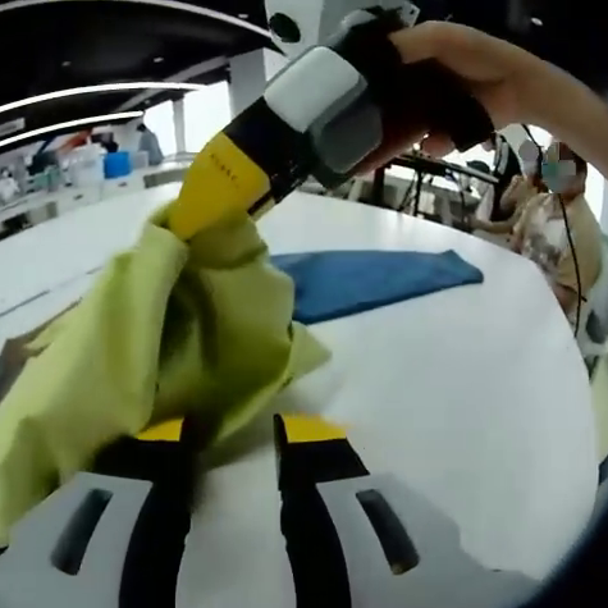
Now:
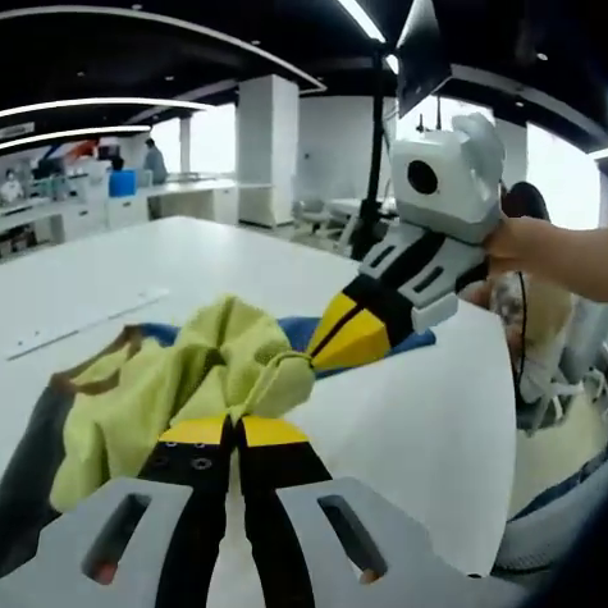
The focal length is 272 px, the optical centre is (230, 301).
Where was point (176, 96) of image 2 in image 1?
[166, 78]
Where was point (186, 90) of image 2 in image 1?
[176, 71]
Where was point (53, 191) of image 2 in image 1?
[48, 184]
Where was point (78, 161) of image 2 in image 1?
[72, 152]
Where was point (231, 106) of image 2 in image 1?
[223, 84]
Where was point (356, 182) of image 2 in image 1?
hidden
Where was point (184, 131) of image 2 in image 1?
[178, 112]
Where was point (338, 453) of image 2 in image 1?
[401, 423]
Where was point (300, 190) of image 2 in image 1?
hidden
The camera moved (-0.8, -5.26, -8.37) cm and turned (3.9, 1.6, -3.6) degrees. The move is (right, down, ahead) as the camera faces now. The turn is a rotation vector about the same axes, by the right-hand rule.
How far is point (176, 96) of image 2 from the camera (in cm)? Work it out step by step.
Match in image 1: (166, 78)
Lens distortion: too large to triangulate
Estimated depth: about 399.1 cm
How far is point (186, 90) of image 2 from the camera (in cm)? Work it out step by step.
Match in image 1: (176, 71)
Lens distortion: too large to triangulate
Estimated depth: about 377.0 cm
